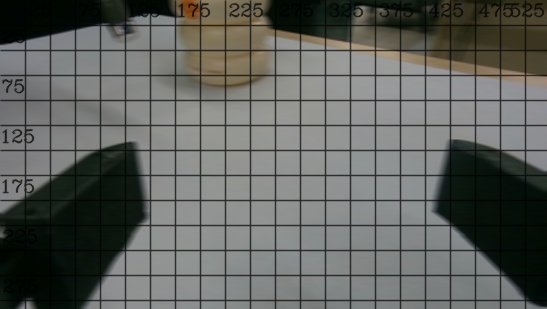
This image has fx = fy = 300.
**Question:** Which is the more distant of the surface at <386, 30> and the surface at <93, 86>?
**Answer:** the surface at <386, 30>

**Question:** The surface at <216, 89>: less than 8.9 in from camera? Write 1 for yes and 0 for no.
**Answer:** 0

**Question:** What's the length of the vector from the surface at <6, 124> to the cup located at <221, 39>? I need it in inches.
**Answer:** 8.8 in or so.

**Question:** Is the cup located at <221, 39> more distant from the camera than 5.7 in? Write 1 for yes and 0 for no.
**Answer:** 1

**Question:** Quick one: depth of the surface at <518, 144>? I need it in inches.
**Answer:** Somewhere near 9.1 in.

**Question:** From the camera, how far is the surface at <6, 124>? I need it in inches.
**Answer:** Depth: 10.9 in.

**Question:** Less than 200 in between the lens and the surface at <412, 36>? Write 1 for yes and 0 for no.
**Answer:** 1

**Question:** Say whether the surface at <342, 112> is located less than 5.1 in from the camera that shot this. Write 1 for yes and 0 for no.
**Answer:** 0

